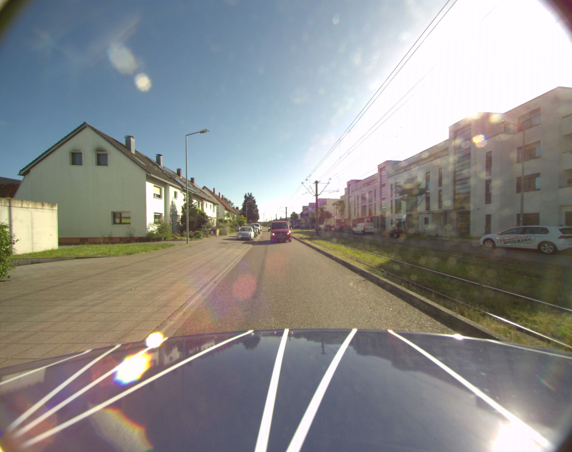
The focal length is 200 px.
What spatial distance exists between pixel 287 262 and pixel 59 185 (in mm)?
23350

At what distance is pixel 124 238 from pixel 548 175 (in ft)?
123

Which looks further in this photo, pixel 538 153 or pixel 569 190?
pixel 538 153

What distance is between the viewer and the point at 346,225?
49015 mm

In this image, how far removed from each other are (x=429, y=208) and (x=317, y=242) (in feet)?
67.3

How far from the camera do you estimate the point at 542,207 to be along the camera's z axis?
1707cm

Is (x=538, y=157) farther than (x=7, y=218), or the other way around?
(x=538, y=157)

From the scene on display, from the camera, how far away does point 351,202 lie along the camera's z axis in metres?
52.4

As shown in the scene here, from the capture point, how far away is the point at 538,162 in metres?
17.3

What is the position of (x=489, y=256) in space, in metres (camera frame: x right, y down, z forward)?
(9.68, 1.44, 9.47)

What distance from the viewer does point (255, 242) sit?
799 inches

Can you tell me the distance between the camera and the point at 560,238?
9.58 metres

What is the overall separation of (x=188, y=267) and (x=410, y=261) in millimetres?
8783

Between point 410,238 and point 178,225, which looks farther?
point 178,225

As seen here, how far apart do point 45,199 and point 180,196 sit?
11166mm

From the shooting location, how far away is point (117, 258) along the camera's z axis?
9316mm

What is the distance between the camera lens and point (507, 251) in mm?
11578

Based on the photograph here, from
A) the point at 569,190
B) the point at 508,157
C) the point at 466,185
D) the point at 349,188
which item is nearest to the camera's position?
the point at 569,190

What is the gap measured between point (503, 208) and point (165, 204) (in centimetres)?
3431

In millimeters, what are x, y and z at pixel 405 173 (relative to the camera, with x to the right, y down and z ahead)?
(19066, -8285, 31888)

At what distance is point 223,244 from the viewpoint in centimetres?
1654

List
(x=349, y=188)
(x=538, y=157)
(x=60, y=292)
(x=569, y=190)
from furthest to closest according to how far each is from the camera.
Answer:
(x=349, y=188) → (x=538, y=157) → (x=569, y=190) → (x=60, y=292)

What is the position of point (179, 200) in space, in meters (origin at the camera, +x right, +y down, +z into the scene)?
(-13.18, -3.13, 25.09)
